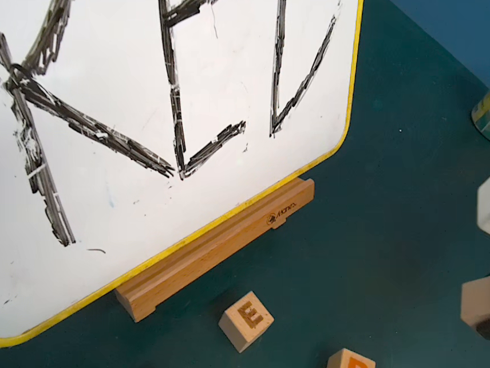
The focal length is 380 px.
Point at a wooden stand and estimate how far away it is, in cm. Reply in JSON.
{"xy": [196, 258], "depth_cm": 27.9}
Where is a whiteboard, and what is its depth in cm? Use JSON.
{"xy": [55, 43], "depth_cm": 18.0}
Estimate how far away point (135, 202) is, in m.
0.24
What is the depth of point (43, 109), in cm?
18.8
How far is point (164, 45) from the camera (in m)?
0.21
